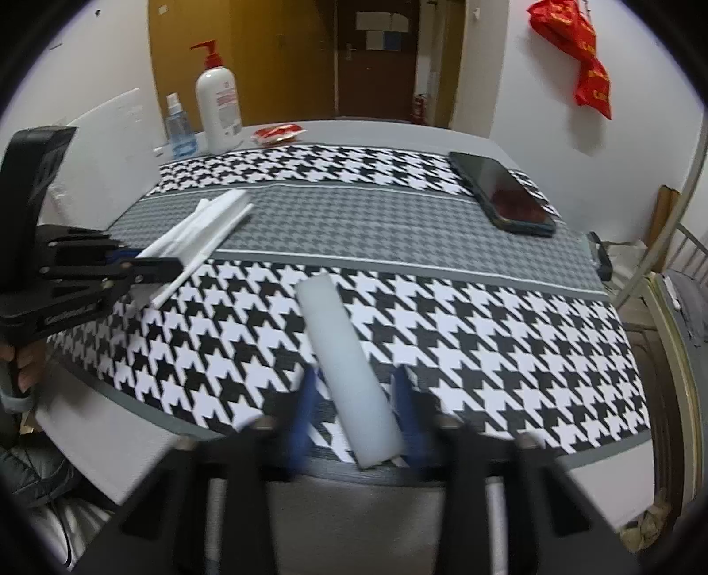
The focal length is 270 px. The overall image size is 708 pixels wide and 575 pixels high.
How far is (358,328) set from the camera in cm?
14.9

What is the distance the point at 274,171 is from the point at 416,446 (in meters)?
0.307

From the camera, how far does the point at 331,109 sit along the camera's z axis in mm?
2851

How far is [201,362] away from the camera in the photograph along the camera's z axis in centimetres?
13.3

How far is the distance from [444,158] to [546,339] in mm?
279

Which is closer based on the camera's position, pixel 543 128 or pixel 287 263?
pixel 287 263

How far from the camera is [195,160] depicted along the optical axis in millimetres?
345

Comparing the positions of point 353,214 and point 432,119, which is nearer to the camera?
point 353,214

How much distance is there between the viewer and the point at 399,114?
3052mm

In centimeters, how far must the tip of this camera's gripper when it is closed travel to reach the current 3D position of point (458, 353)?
5.6

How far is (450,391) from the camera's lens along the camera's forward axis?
0.125m

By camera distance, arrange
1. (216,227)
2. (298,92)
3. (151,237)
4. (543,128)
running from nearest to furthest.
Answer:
(216,227)
(151,237)
(543,128)
(298,92)

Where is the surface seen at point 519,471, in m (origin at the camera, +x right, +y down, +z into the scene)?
(0.045, 0.046, 0.053)

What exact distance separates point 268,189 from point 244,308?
154 millimetres

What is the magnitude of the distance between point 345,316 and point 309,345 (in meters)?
0.025

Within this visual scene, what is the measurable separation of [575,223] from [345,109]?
10.694 feet

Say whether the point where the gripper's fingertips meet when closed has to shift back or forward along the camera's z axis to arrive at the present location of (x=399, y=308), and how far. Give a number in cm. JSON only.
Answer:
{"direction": "forward", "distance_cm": 2.8}

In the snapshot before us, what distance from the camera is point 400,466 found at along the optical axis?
0.336 ft

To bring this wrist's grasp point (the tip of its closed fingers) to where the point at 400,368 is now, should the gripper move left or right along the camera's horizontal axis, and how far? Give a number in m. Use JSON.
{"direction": "right", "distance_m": 0.019}

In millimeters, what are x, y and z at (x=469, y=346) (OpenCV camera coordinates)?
(64, 26, 141)

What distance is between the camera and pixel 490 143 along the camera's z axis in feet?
1.303

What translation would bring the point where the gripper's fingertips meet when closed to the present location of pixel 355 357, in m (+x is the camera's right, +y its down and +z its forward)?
(-0.001, -0.009, 0.001)

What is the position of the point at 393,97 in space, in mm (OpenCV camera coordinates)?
(513, -2720, 2864)

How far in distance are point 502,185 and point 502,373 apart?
8.65 inches

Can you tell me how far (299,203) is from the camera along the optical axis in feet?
0.759

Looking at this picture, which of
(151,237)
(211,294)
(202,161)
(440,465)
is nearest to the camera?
(440,465)

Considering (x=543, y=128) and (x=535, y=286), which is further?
(x=543, y=128)
